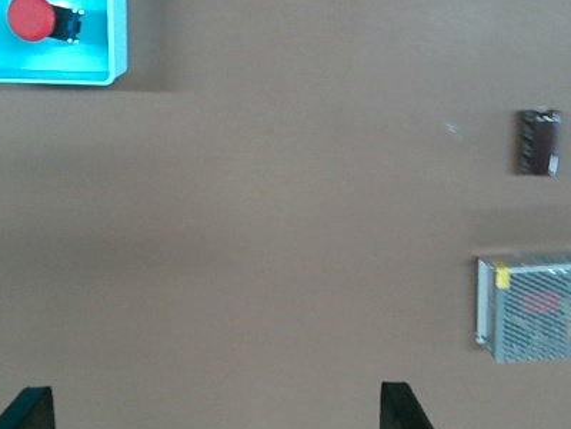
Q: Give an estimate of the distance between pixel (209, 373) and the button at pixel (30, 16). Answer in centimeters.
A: 39.6 centimetres.
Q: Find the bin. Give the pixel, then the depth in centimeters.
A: (119, 26), 46.9 centimetres
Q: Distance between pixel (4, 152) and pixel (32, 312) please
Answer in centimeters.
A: 17.3 centimetres.
